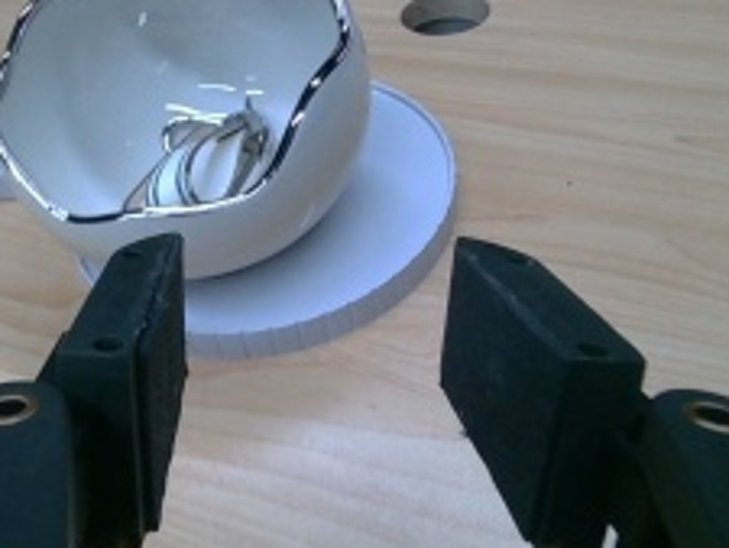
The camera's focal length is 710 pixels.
Prompt: Estimate depth: point (105, 95).
a. 11 inches
b. 45 inches
c. 22 inches
d. 88 inches
Response: a

Prompt: depth of point (588, 215)
a. 22 inches
b. 12 inches
Response: b

Prompt: How far is the bowl at pixel (179, 98) from me, looking through this camera?
a. 58 inches
b. 20 inches
c. 34 inches
d. 12 inches
Response: d

Prompt: How far does the camera sit from point (636, 27)?
a. 33 inches
b. 22 inches
c. 15 inches
d. 49 inches
Response: c

Prompt: Can you tell how far point (306, 445) is from the camera?
a. 5 inches
b. 2 inches
c. 3 inches
d. 9 inches
Response: d

Prompt: Along the viewing direction, how far away is point (707, 322)?
a. 10 inches
b. 5 inches
Response: a

